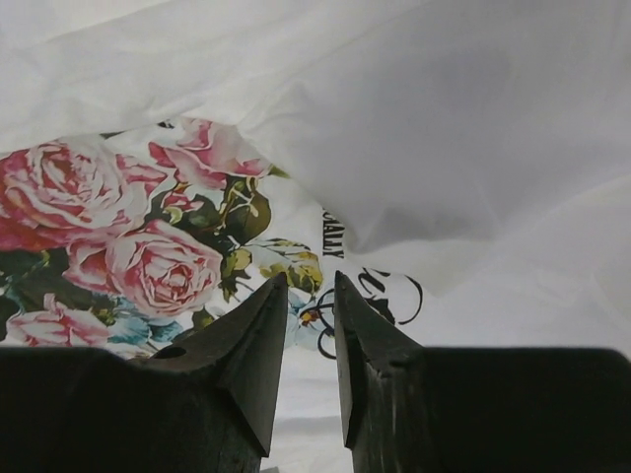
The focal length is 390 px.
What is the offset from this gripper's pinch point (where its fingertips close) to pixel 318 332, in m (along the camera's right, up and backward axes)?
(0.003, -0.039, -0.078)

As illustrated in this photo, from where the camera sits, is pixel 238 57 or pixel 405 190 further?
pixel 405 190

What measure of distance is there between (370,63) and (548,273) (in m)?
0.153

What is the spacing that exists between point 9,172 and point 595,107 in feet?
0.806

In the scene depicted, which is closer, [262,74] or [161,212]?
[262,74]

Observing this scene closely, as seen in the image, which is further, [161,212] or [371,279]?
[371,279]

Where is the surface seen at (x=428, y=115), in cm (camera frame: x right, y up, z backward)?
(4.3, 4.9, -15.8)

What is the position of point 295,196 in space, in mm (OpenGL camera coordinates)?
(-13, 17, -175)

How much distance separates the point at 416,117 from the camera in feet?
0.520

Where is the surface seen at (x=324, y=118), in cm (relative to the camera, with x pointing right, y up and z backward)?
(0.1, 4.7, -15.6)

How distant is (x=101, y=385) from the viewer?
3.5cm

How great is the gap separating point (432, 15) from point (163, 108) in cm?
10.6

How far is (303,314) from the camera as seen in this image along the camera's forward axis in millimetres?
218

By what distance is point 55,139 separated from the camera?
0.152m

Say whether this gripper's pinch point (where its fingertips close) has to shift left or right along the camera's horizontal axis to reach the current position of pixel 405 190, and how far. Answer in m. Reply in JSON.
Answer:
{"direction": "right", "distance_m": 0.043}

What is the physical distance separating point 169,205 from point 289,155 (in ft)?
0.192

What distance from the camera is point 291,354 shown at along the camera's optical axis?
0.773 ft

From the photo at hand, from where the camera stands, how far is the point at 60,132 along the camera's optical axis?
0.494 feet

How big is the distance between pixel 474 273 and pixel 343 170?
9.7 centimetres

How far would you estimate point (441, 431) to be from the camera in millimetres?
30

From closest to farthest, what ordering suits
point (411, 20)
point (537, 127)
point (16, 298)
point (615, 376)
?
point (615, 376), point (411, 20), point (537, 127), point (16, 298)

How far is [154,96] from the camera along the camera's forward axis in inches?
5.75

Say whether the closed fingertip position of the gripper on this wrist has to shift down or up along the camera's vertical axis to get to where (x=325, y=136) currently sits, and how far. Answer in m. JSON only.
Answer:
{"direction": "up", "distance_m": 0.059}

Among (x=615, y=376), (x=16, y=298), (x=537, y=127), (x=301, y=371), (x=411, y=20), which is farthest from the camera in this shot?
(x=301, y=371)

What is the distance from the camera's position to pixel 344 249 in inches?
7.67

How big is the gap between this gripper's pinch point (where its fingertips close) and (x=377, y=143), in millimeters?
65
